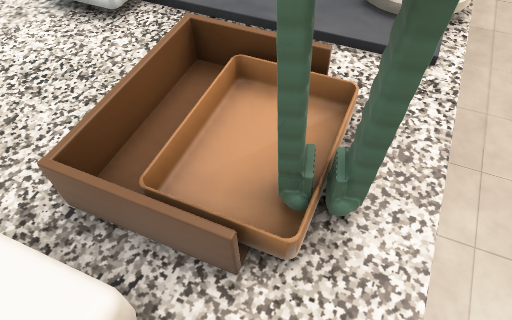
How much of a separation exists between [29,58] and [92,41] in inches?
2.93

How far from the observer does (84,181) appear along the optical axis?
0.266 metres

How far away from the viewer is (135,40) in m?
0.471

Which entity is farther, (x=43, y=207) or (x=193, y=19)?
(x=193, y=19)

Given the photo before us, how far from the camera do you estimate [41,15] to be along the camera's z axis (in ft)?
1.683

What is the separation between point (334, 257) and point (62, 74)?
359mm

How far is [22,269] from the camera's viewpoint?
0.753 ft

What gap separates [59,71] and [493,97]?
159.5 centimetres

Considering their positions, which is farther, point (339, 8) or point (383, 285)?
point (339, 8)

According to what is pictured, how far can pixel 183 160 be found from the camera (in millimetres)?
338

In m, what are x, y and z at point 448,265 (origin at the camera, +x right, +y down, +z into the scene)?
(0.549, 0.301, 1.083)

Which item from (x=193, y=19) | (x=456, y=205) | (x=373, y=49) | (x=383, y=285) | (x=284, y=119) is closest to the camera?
(x=284, y=119)

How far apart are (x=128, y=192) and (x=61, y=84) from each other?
0.233 meters

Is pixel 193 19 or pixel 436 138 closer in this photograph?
pixel 436 138

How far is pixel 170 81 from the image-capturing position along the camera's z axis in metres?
0.397

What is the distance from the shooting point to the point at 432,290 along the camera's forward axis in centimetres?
104.0

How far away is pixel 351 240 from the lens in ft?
0.971

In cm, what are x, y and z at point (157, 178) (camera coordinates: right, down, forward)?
(-8.1, 1.5, 31.1)

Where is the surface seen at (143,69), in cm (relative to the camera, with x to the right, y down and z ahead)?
(-10.3, -8.3, 34.8)

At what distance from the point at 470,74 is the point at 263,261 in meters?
1.650

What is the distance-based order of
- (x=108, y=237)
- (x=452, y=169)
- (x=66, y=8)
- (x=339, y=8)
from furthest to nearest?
(x=452, y=169) > (x=66, y=8) > (x=339, y=8) > (x=108, y=237)

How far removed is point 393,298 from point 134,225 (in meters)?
0.197

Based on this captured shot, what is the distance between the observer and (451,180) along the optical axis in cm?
126.6
